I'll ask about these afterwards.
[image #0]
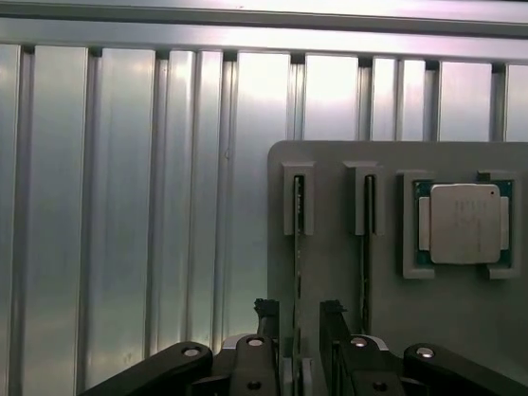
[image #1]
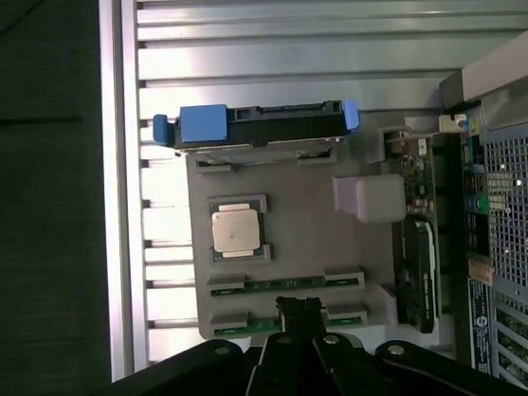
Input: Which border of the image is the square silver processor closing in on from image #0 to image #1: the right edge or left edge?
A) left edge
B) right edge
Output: A
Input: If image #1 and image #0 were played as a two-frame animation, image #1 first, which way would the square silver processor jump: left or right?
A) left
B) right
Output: B
